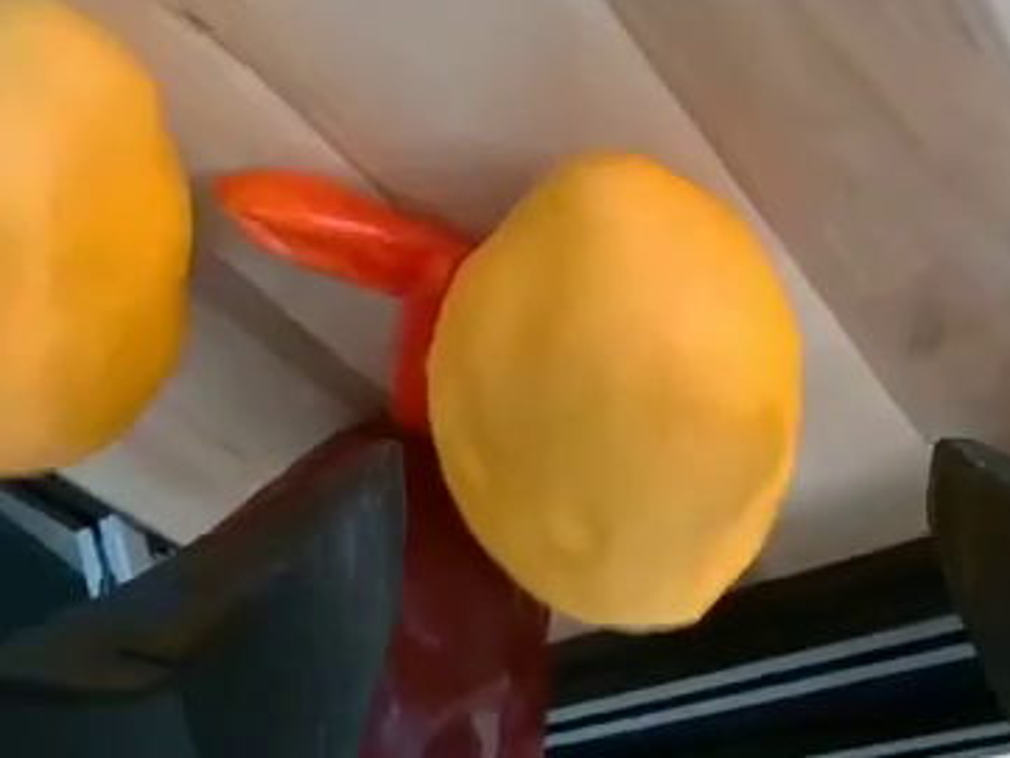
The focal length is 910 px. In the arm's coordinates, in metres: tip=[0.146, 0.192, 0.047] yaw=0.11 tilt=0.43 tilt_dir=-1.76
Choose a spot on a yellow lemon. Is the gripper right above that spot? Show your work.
Yellow lemon: at (611, 390)
Spot straight below the gripper: (697, 378)
Gap right in the picture ≈ -0.011 m
Gap up in the picture ≈ 0.000 m
Picture right, in the arm's axes = (cos(yaw), sin(yaw)) = (cos(0.11), sin(0.11)) = (0.994, 0.110)
Picture up, in the arm's axes = (-sin(yaw), cos(yaw)) = (-0.110, 0.994)
Move = gap right * picture right + gap up * picture up = -0.011 * (0.994, 0.110) + 0.000 * (-0.110, 0.994) = (-0.011, -0.001) m
Target = tip + move = (0.146, 0.192) + (-0.011, -0.001) = (0.135, 0.191) m
Distance to move = sqrt((-0.011)^2 + (-0.001)^2) = 0.011 m
Lined up (within 0.02 m)? 0.011 < 0.02, so yes
